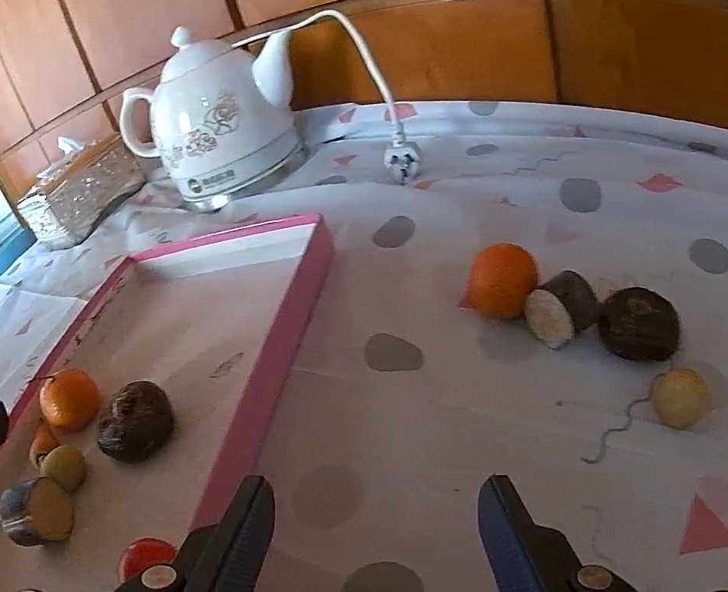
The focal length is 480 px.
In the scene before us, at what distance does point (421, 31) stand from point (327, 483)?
442mm

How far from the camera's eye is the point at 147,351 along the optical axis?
296 millimetres

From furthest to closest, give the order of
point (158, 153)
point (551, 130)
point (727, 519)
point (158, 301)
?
1. point (158, 153)
2. point (551, 130)
3. point (158, 301)
4. point (727, 519)

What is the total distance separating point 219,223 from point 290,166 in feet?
0.380

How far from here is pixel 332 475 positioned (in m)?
0.189

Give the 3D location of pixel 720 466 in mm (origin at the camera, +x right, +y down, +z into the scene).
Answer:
(149, 66, 146)

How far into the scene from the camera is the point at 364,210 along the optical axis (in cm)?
35.2

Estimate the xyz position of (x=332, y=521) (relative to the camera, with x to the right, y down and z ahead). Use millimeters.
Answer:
(-13, 89, 172)

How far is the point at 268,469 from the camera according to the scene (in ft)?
0.653

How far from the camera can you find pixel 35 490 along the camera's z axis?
0.585 ft

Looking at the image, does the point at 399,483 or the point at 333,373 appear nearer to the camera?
the point at 399,483

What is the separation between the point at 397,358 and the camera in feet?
0.769

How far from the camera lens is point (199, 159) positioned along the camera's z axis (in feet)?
1.443

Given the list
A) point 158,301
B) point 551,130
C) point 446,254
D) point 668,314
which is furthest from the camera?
point 551,130

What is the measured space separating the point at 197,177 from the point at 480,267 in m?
0.337

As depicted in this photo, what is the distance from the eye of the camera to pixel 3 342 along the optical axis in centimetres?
41.5

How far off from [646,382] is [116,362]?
323 mm

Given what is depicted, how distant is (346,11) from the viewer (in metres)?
0.462

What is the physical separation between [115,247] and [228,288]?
0.259 m

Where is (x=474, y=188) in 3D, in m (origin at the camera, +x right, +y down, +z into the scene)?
(0.082, -0.082, 0.344)

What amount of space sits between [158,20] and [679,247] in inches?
27.53

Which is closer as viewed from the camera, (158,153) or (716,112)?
(716,112)

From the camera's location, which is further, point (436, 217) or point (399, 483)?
point (436, 217)
